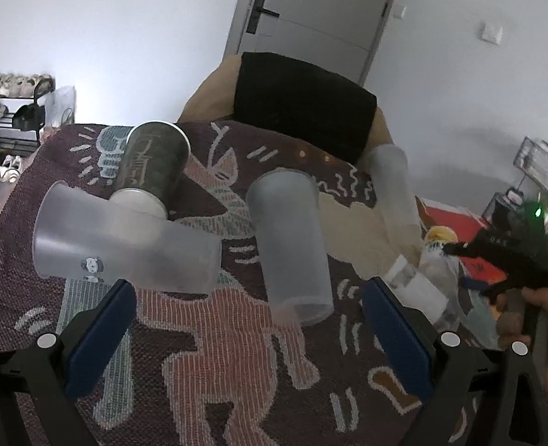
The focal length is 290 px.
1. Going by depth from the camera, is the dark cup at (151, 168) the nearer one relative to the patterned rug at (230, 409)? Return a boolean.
false
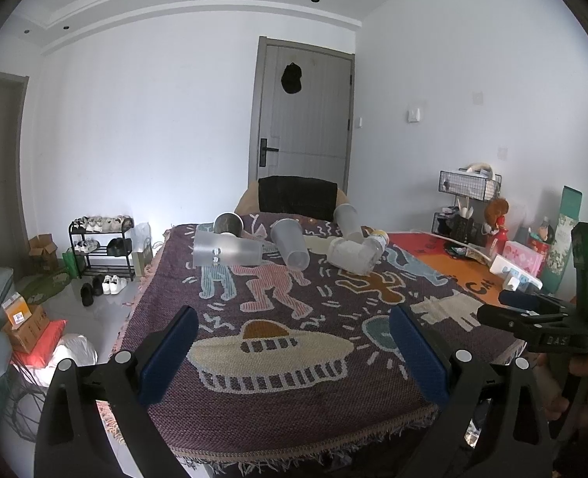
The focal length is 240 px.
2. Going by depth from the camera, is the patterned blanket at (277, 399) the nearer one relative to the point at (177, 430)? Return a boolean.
false
